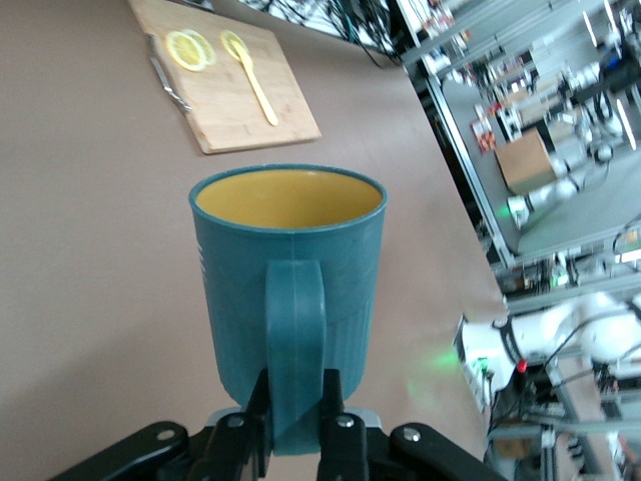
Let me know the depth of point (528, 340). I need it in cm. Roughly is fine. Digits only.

109

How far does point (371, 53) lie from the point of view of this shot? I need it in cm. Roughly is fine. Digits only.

133

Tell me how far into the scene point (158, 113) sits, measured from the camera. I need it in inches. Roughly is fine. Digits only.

20

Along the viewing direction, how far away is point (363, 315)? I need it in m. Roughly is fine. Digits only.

0.16

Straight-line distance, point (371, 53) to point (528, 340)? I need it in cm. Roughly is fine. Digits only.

105

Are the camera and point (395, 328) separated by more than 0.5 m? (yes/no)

yes

